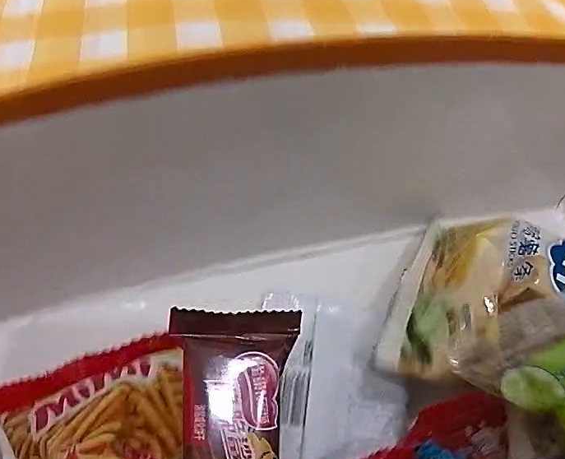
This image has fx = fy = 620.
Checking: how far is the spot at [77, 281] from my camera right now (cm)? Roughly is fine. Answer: 23
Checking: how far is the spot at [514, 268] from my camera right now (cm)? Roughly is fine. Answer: 21
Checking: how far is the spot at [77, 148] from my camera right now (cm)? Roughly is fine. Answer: 17
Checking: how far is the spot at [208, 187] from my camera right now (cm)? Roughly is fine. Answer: 21
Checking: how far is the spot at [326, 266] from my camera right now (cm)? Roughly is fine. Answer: 26
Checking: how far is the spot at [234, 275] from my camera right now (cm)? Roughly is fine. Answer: 26
